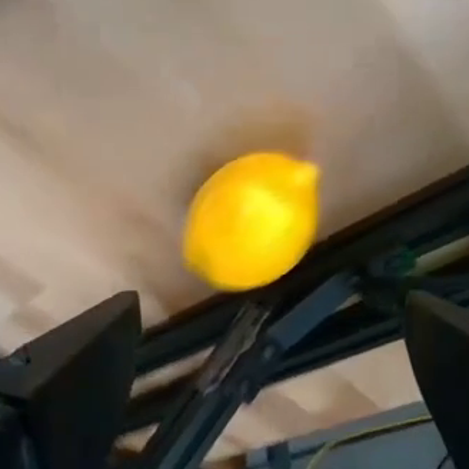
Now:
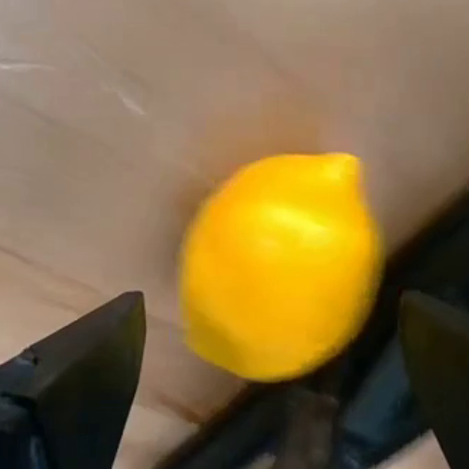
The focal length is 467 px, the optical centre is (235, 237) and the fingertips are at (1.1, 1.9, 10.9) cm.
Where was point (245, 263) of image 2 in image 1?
[234, 216]
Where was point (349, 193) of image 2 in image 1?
[308, 191]
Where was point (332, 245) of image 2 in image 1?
[287, 221]
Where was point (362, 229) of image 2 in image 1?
[308, 216]
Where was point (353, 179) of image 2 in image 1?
[313, 182]
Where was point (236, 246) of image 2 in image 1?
[231, 204]
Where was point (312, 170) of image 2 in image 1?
[291, 169]
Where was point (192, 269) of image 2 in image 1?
[198, 215]
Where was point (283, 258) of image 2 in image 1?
[256, 223]
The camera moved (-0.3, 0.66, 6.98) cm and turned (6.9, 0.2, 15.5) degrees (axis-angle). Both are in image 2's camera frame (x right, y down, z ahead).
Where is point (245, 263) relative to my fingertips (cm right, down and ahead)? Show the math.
Match in image 1: (234, 216)
Lens distortion: small, but the shift is too small to rely on once the turn is undone
Estimated depth ≈ 11.4 cm
Right of the camera = (x - centre x) * depth / focal length = (245 - 235) * 11.4 / 467 = 0.2 cm
Down from the camera = (y - centre y) * depth / focal length = (263 - 237) * 11.4 / 467 = 0.6 cm
Offset = (right, down, depth) - fingertips = (0.2, 0.6, 11.4) - (1.1, 1.9, 10.9) = (-0.9, -1.3, 0.5) cm
Between the fingers? maybe
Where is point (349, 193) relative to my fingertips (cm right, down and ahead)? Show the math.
Match in image 1: (308, 191)
Lens distortion: small
Without the rotation = (308, 191) rotated by (-6.9, -0.2, -15.5) degrees = (299, 229)
Shift in x = 299 - 349 = -50 px
Pixels from centre = 299 - 235 = 64 px
Depth = (focal length * move right - pixels from centre * move ahead) / shift = (467 * (-0.3) - 64 * 6.98) / (-50) = (-140.1 - 446.72) / (-50) = -586.82 / (-50) = 11.7 cm
Right of the camera = (x - centre x) * depth / focal length = (349 - 235) * 11.7 / 467 = 2.9 cm
Down from the camera = (y - centre y) * depth / focal length = (193 - 237) * 11.7 / 467 = -1.1 cm
Offset = (right, down, depth) - fingertips = (2.9, -1.1, 11.7) - (1.1, 1.9, 10.9) = (1.8, -3.0, 0.8) cm
Between the fingers? no
